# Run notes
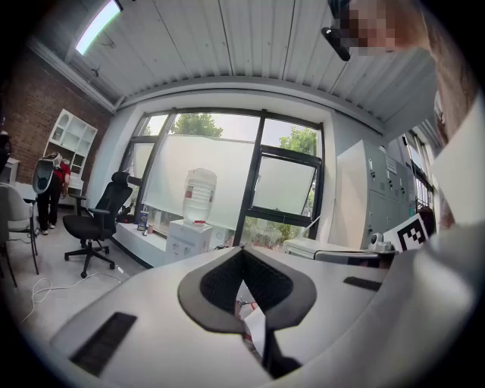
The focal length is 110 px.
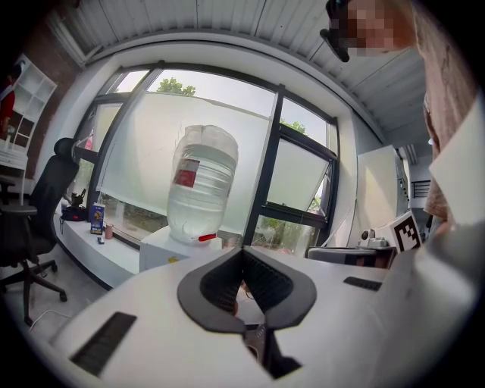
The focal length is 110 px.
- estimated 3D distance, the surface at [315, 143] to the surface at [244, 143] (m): 0.8
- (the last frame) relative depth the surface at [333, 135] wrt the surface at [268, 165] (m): 0.3
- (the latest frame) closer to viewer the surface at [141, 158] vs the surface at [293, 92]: surface at [141, 158]
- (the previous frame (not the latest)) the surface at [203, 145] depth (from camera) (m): 1.6
